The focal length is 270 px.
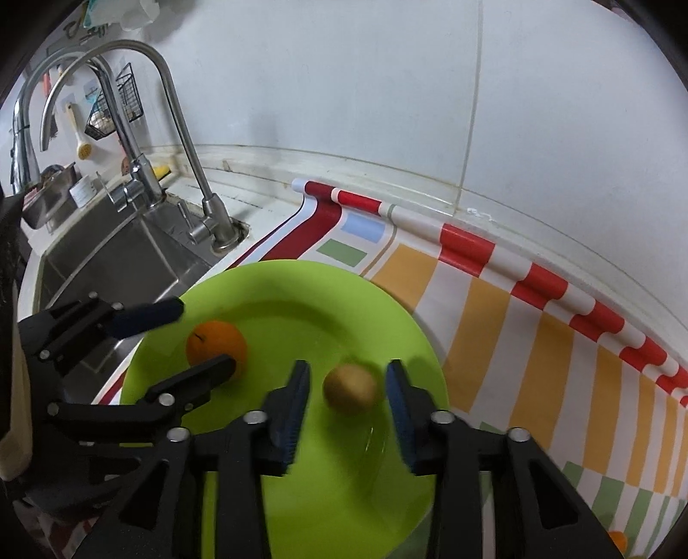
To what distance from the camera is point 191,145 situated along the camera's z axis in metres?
0.186

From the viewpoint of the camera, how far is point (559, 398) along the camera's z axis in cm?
13.3

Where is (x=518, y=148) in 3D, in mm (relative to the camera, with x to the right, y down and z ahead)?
(116, -100, 131)

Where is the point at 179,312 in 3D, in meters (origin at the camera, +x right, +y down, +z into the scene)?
(-0.112, 0.011, 0.151)

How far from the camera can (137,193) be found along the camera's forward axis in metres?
0.337

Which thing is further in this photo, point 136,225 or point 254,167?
point 136,225

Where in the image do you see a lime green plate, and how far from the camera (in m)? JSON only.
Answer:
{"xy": [301, 293], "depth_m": 0.187}

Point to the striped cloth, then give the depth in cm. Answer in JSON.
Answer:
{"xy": [537, 344], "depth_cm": 16.2}

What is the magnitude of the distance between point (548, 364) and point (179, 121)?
0.363 m

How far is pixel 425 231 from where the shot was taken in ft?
0.663

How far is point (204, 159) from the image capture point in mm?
340

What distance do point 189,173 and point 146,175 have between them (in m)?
0.086

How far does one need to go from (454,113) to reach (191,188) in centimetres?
40.9

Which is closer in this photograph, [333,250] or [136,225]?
[333,250]

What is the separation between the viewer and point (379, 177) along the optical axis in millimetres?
219

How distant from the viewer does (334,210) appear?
257 millimetres

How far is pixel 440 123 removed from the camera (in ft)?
0.501

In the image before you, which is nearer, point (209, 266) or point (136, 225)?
point (209, 266)

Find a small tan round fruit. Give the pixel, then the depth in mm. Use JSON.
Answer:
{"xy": [350, 388], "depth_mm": 128}

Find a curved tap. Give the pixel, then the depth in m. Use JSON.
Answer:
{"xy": [188, 149], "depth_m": 0.186}

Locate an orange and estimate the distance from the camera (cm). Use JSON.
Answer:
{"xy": [216, 344], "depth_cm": 13.9}

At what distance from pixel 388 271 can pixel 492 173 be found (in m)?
0.115

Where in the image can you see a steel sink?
[108,258]
